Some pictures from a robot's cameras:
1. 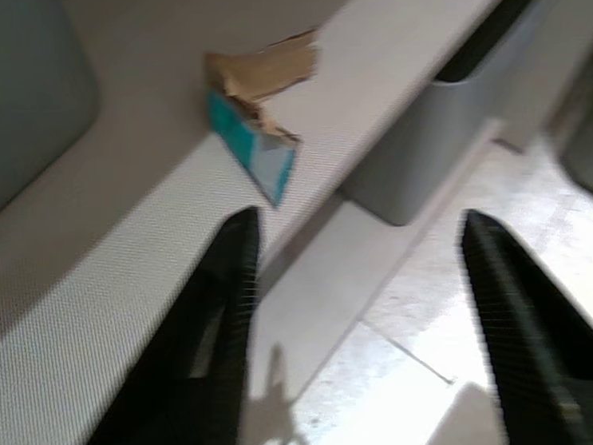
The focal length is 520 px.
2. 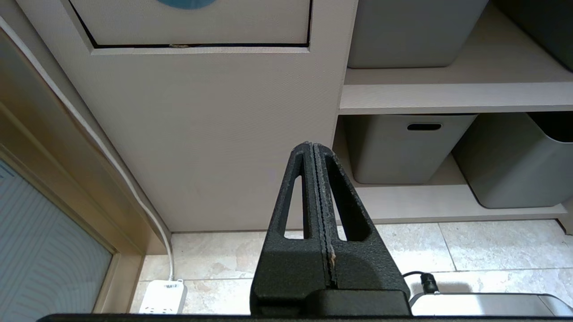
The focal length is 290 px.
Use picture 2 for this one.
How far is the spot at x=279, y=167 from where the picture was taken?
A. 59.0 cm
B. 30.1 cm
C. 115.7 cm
A
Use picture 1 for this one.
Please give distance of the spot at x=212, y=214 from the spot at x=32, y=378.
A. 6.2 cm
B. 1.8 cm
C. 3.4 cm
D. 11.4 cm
D
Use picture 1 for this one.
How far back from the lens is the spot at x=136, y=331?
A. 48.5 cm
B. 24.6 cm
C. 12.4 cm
B
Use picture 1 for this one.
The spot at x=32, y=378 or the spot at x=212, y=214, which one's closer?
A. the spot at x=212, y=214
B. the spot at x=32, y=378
B
